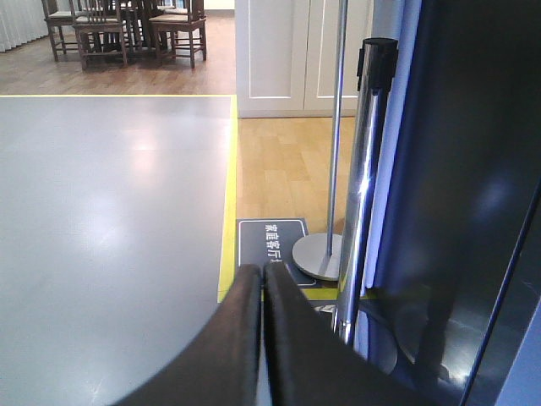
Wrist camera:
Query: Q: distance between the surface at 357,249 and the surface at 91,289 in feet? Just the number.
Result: 3.2
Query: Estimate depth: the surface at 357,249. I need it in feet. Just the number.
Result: 3.4
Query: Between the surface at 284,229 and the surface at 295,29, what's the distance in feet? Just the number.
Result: 5.2
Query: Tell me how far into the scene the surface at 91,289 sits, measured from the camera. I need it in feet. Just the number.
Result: 4.8
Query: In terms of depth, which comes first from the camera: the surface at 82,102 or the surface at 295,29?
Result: surface at 295,29
